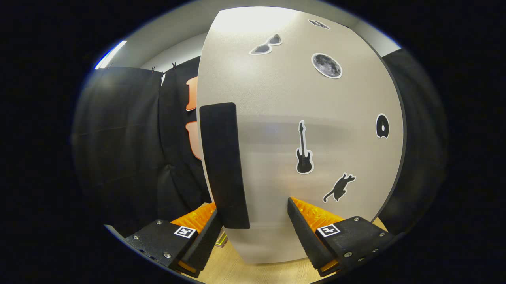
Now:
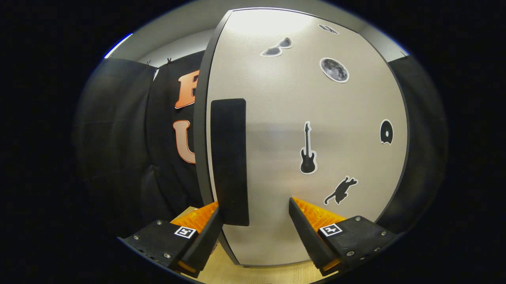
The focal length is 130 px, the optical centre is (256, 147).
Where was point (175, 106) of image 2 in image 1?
[186, 109]
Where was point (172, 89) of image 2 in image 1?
[181, 93]
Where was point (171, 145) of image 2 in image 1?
[185, 145]
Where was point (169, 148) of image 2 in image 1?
[183, 148]
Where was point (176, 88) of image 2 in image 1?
[185, 92]
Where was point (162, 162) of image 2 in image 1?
[177, 162]
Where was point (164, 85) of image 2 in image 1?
[173, 89]
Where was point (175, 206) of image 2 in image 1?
[190, 203]
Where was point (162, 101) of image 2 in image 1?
[173, 104]
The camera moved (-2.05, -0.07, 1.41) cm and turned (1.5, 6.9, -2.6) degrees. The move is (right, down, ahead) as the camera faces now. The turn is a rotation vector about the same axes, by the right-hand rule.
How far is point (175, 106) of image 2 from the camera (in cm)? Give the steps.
Match in image 1: (186, 109)
Lens distortion: too large to triangulate
Depth ≈ 59.6 cm
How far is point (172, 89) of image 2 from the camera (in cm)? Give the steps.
Match in image 1: (181, 93)
Lens distortion: too large to triangulate
Depth ≈ 59.1 cm
